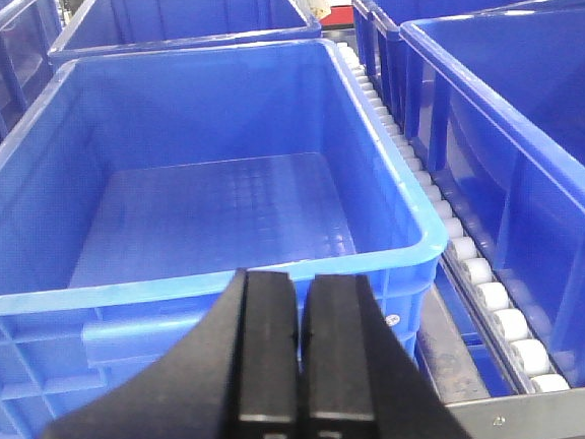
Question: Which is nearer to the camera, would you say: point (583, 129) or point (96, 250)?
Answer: Point (96, 250)

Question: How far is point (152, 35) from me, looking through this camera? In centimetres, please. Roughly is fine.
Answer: ~105 cm

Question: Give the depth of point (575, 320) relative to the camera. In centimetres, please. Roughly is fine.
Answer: ~38 cm

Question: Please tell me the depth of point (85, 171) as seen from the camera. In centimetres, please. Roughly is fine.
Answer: ~58 cm

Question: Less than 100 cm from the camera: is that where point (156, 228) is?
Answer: Yes

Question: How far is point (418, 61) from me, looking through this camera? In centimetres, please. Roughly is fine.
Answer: ~61 cm

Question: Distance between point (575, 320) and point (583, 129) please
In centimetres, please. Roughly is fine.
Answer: ~48 cm

